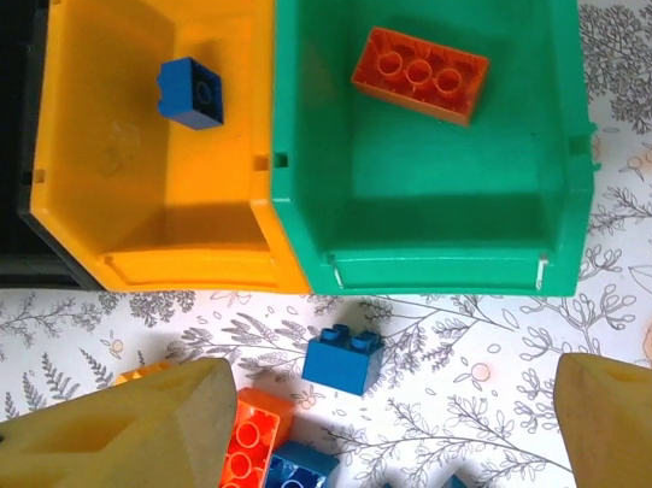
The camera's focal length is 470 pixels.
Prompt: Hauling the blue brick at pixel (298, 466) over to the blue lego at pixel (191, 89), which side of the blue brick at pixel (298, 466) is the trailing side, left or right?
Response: Right

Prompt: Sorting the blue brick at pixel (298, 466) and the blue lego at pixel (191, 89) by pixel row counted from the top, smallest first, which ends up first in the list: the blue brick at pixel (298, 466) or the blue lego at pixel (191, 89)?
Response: The blue lego

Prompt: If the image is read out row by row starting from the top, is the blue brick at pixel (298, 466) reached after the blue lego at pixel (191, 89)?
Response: Yes

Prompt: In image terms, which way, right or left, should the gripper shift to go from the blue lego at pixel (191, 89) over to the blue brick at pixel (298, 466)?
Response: Right

